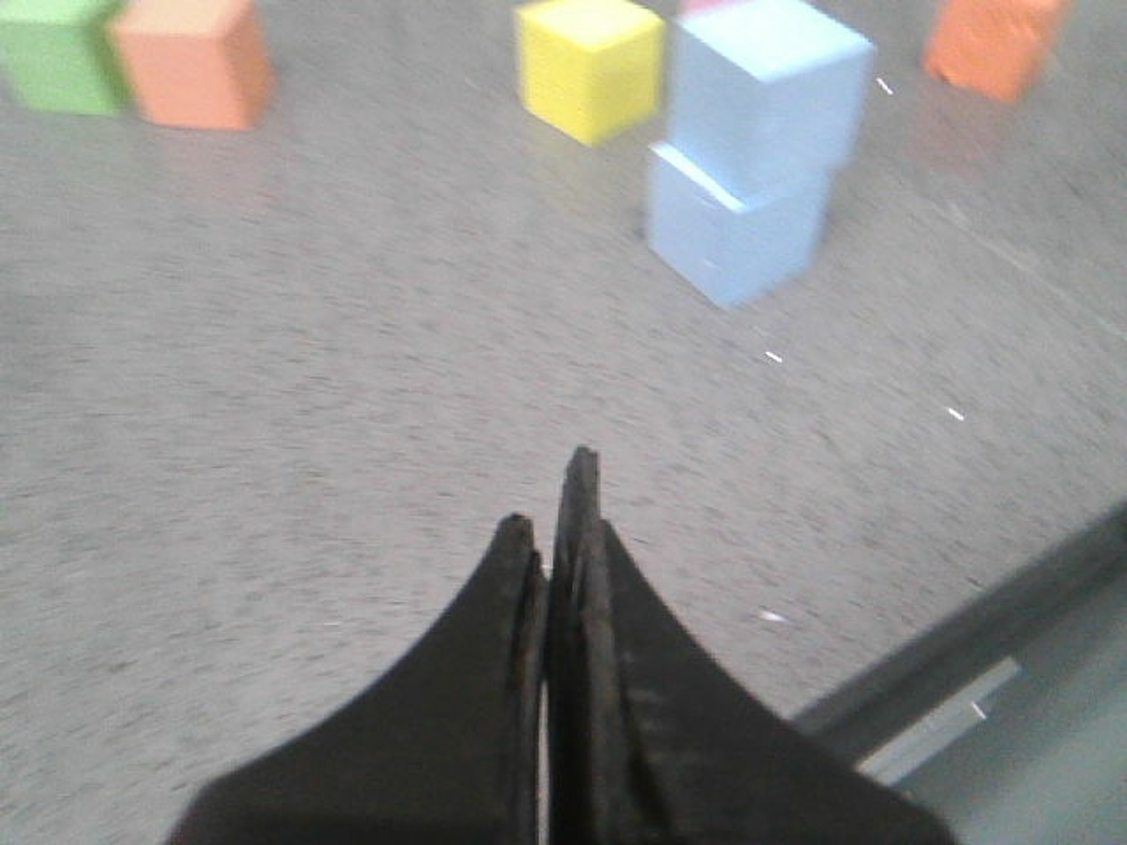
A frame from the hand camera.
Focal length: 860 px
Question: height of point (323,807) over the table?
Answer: 0.230 meters

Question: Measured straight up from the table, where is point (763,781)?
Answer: 0.222 meters

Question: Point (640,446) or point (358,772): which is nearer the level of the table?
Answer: point (640,446)

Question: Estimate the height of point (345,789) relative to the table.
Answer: 0.227 meters

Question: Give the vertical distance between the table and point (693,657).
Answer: 0.207 meters

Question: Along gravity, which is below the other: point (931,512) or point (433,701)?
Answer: point (931,512)

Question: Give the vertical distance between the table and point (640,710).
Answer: 0.216 meters

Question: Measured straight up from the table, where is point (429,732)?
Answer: 0.220 meters

